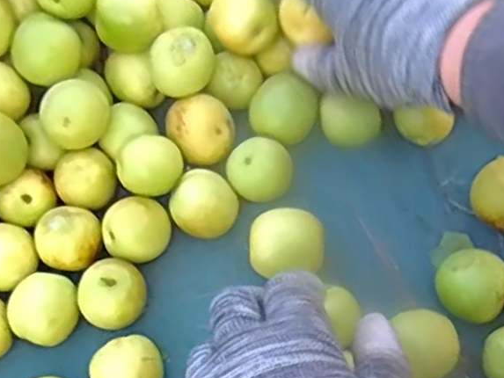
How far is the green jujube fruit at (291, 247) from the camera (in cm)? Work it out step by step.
Edges: (248, 241), (325, 241)
True size ≈ 4.2 cm
Size in pixels = 325 - 248 = 77 px
Focal length ≈ 700 px
Distance from the camera = focal length · true size / size in pixels = 700 · 4.2 / 77 = 38.2 cm
